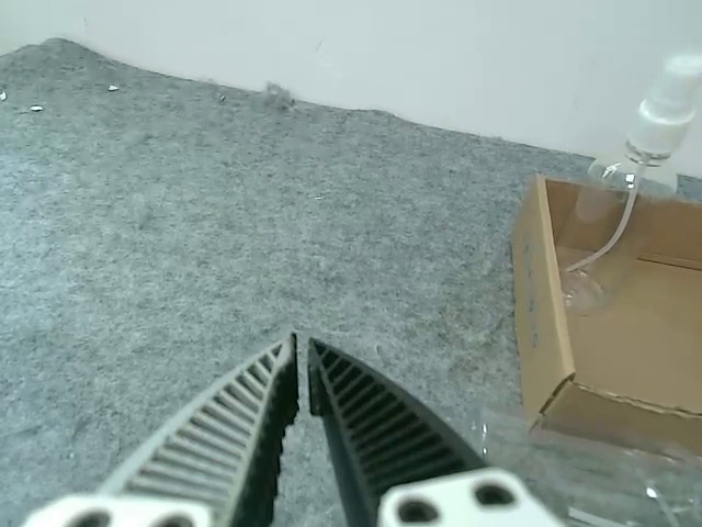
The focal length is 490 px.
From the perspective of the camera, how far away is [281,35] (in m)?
0.523

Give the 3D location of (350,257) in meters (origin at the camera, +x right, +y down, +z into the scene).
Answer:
(0.000, -0.008, 0.355)

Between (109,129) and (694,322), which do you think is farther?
(109,129)

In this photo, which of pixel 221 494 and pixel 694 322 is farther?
pixel 694 322

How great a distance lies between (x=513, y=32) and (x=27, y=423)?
1.554ft

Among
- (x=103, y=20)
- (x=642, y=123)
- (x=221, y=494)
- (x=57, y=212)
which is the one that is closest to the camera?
(x=221, y=494)

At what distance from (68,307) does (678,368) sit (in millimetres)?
369

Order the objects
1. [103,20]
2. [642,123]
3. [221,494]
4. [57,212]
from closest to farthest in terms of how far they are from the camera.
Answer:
[221,494]
[642,123]
[57,212]
[103,20]

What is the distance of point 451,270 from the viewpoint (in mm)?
349

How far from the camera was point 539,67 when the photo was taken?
0.467 metres

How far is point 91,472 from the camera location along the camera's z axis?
9.22 inches

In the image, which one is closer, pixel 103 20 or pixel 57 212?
pixel 57 212

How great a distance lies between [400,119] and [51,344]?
38.5cm

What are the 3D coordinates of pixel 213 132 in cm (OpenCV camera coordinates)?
(-13.0, -12.9, 47.4)

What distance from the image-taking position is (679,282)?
33.9 cm

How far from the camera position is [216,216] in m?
0.380

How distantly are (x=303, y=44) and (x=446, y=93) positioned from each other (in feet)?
0.523

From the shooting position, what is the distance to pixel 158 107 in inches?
19.80

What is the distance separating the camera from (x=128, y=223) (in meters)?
0.369

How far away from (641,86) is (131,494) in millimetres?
517

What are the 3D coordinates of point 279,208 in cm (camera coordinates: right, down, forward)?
(-5.6, -4.8, 39.4)

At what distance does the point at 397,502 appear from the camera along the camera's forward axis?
7.3cm

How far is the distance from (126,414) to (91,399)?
2.3cm
